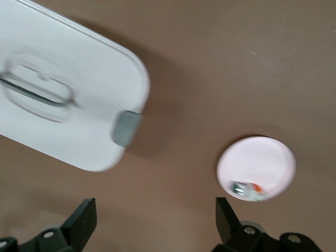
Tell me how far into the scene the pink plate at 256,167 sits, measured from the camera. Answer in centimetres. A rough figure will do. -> Approximately 52 cm.
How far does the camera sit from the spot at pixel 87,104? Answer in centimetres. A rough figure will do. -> Estimated at 34 cm.
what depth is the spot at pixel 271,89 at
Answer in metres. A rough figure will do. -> Roughly 0.46 m from the viewpoint.
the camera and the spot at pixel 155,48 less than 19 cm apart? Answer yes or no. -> no
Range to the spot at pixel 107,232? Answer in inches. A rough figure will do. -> Somewhere near 25 in.
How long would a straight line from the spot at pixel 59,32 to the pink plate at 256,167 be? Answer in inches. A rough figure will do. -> Looks like 20 in.
